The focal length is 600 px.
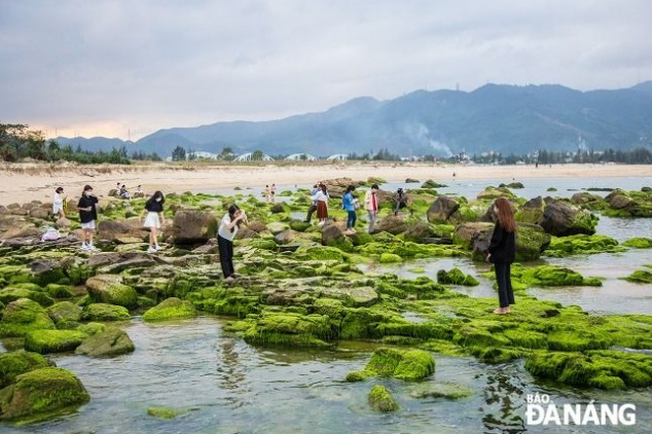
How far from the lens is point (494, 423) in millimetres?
8288

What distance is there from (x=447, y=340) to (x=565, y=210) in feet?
61.3

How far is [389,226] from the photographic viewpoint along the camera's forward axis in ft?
96.0

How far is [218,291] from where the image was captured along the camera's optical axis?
16.1 metres

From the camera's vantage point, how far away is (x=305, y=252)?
71.5 ft

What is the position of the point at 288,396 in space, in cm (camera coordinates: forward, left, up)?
(943, 59, -282)

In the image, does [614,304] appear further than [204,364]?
Yes

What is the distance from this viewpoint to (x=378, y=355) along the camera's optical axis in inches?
412

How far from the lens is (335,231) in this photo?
81.4 ft

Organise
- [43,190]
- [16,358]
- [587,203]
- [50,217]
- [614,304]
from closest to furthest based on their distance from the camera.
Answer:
1. [16,358]
2. [614,304]
3. [50,217]
4. [587,203]
5. [43,190]

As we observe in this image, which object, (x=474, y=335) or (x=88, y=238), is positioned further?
(x=88, y=238)

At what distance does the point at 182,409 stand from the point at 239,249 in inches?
514

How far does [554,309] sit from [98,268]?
13164 mm

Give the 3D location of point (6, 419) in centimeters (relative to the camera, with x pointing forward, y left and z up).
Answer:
(839, 446, -283)

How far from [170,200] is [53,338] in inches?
1691

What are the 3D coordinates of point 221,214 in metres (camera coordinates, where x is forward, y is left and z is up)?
(39.02, 6.79, 0.17)

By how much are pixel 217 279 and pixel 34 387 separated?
8582mm

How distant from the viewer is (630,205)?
4060 centimetres

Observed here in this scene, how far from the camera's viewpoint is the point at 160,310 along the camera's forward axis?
48.3ft

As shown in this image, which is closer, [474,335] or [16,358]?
[16,358]

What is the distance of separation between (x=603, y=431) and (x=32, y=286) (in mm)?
14645

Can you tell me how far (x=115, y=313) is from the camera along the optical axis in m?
14.5

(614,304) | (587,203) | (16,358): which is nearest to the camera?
(16,358)
